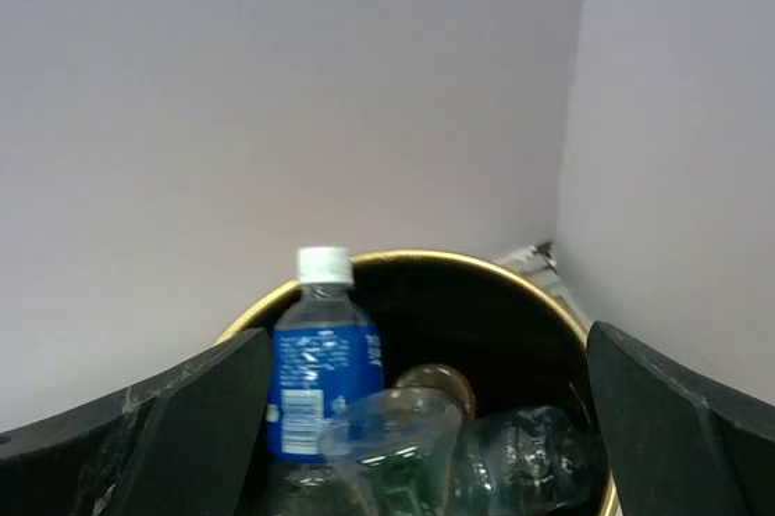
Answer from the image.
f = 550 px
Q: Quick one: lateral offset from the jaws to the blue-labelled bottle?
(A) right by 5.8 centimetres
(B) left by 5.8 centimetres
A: B
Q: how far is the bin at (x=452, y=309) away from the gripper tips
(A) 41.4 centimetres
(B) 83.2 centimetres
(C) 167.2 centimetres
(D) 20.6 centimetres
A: D
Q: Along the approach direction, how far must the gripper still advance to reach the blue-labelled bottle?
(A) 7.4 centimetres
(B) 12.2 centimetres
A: A
